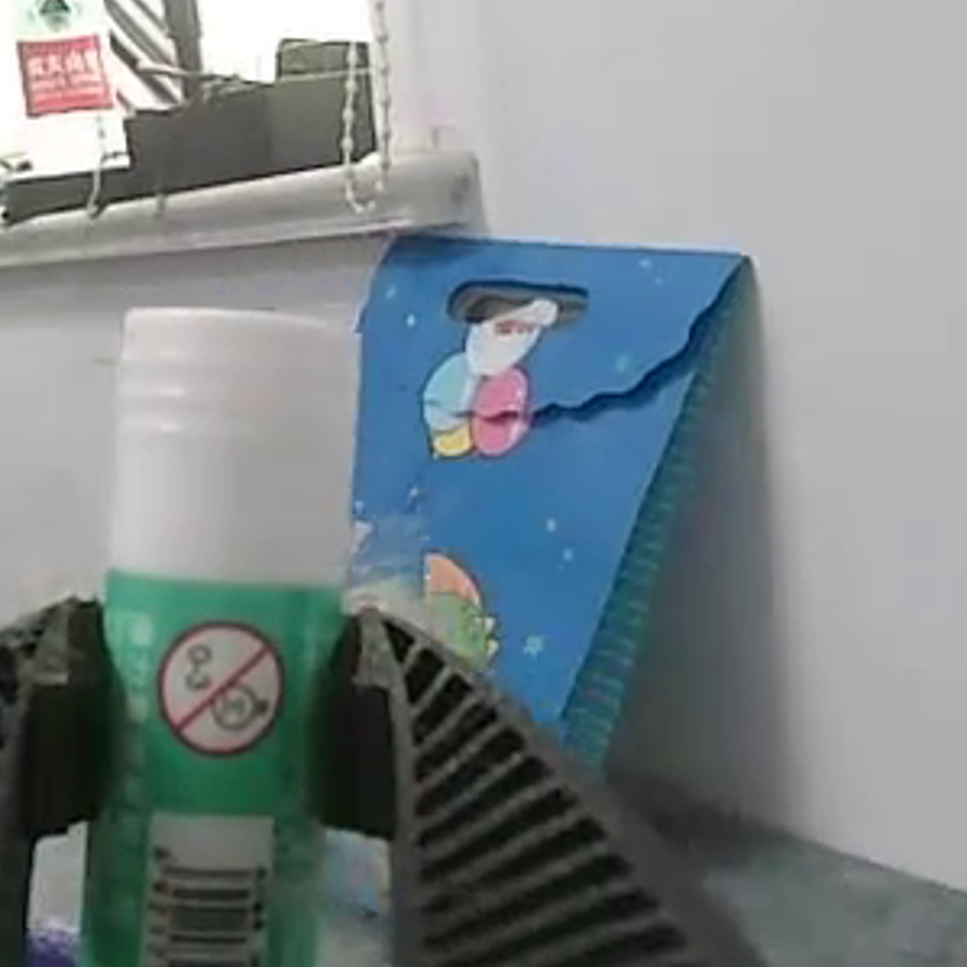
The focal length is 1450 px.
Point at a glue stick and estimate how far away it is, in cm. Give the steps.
Location: (234, 405)
Opposite edges: (110, 719), (313, 734)
Apparent span = sqrt((313 - 110)^2 + (734 - 719)^2) = 204 px
Actual span: about 1.8 cm
Depth = focal length * actual span / apparent span = 1450 * 1.8 / 204 = 12.8 cm
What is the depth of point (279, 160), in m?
0.754
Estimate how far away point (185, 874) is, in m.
0.124
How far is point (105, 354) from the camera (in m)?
0.921
